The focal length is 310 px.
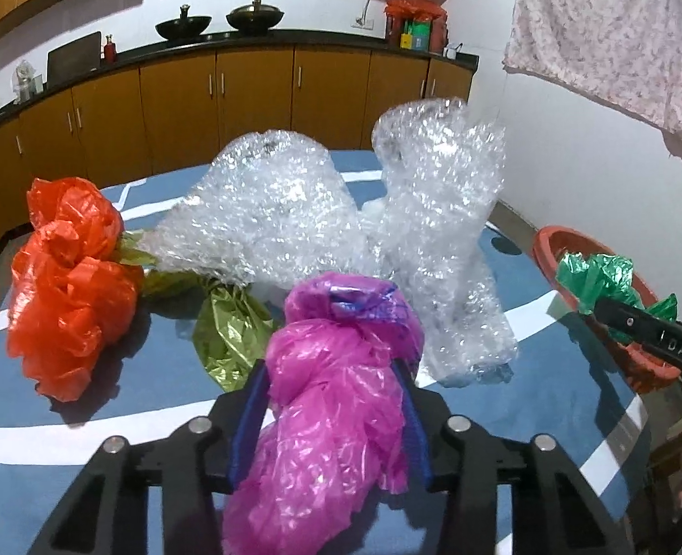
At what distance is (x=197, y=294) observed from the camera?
0.201 metres

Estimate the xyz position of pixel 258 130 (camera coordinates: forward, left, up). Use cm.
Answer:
(139.5, 41.8, 76.0)

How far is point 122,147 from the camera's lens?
3.692 ft

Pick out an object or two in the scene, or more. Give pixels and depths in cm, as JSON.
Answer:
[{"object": "olive-green bag", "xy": [228, 335], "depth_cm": 14.4}, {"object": "blue striped table", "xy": [134, 415], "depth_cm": 12.6}, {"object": "orange bag", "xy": [69, 286], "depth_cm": 12.4}, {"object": "crumpled magenta plastic bag", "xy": [332, 415], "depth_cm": 9.2}]

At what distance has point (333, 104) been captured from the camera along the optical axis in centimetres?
143.8

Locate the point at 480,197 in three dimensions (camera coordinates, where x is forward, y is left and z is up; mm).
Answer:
(154, -78, 45)

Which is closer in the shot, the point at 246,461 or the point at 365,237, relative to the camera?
the point at 246,461

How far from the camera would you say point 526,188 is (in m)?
1.452

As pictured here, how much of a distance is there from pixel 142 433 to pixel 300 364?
10.4cm

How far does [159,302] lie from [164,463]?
0.165 meters

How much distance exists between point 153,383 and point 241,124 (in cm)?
151.0

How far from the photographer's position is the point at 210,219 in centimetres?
15.5

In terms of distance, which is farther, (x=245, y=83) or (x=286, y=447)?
(x=245, y=83)

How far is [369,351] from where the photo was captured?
114 millimetres

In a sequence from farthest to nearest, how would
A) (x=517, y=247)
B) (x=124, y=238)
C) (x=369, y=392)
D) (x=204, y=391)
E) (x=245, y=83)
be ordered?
(x=245, y=83) → (x=517, y=247) → (x=124, y=238) → (x=204, y=391) → (x=369, y=392)

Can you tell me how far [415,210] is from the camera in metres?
0.154

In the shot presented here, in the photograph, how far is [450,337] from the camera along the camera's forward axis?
0.541 feet

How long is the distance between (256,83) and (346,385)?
5.087ft
